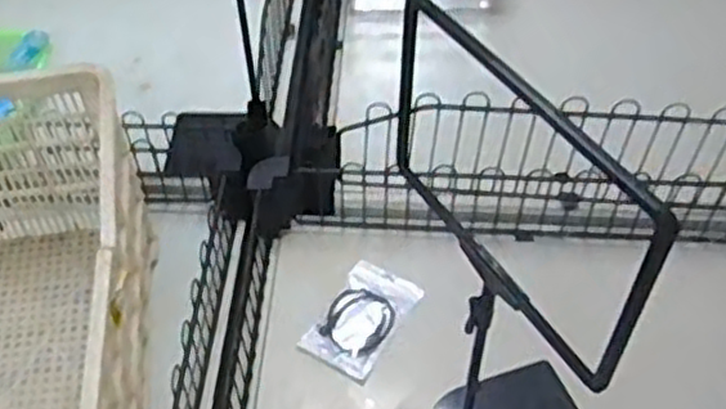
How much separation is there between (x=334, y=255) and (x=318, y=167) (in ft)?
0.460

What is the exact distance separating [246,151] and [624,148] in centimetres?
54.0

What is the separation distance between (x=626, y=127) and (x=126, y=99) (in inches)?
37.85

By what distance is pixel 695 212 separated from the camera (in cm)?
126.5

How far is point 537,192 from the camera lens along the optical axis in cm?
125.9

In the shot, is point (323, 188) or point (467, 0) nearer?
point (323, 188)

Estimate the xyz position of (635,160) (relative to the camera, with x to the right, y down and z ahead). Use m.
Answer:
(0.374, -0.061, 1.213)

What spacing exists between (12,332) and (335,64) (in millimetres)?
773

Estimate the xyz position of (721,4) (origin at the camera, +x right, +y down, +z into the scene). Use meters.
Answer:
(0.682, -0.383, 1.707)

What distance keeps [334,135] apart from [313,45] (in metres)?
0.396

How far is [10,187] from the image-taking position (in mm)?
1235

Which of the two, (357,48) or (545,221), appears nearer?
(545,221)

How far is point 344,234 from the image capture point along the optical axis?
4.230ft

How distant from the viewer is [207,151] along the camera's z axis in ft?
4.254

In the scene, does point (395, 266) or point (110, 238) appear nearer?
point (110, 238)

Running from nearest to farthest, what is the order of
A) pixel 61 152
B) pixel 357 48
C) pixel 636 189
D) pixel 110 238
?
pixel 636 189
pixel 110 238
pixel 61 152
pixel 357 48

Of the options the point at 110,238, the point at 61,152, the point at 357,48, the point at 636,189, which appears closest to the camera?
the point at 636,189

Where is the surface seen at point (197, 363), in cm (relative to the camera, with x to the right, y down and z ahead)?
(-21.8, 21.0, 109.1)

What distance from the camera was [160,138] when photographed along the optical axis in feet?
4.302

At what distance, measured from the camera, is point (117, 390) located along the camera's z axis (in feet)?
2.879

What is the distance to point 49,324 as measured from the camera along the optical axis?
1.174 m

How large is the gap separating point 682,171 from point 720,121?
84 millimetres

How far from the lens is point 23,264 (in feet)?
4.088
